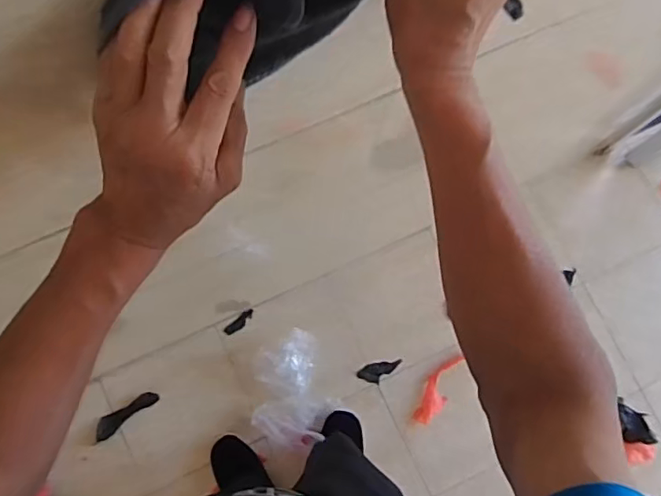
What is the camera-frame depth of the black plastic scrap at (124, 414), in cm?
125.4
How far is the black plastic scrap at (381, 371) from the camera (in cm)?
134.3
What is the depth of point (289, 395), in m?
1.25
